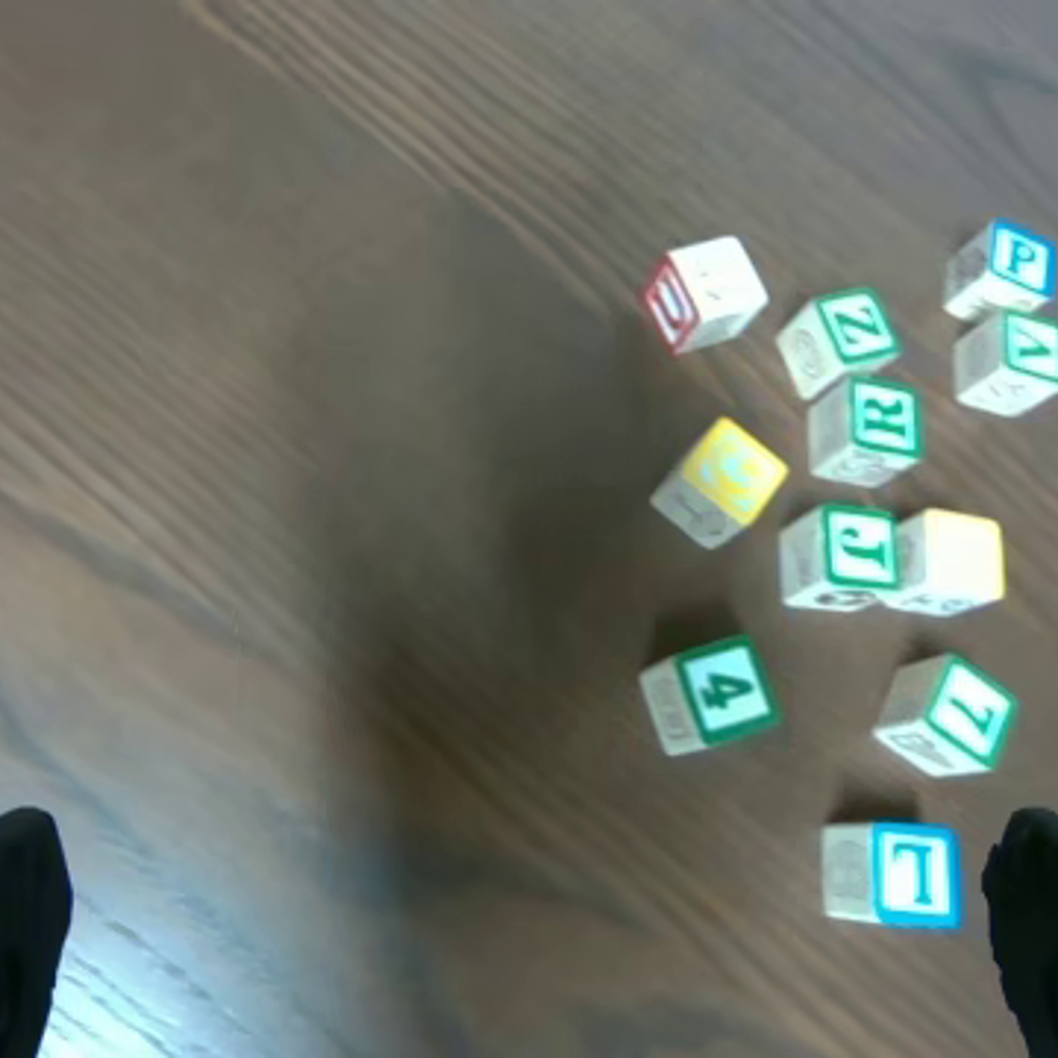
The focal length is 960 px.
Q: From which side of the photo should a sideways-moving cover start so that the blue-edged cube near 1000,268 stays visible longer than the block near 706,295, right or left?
A: left
Q: When a scanner sweeps this picture from top to bottom, does it reach the block near 706,295 earlier than the small cube near 706,686?
A: yes
Q: Counting the blue-edged cube near 1000,268 and the small cube near 706,686, how many lie further right in the image than the small cube near 706,686: none or one?
A: one
Q: If you index the photo as a matrix with rows counted from the top, does the block near 706,295 sit in a later row than the small cube near 706,686?
A: no
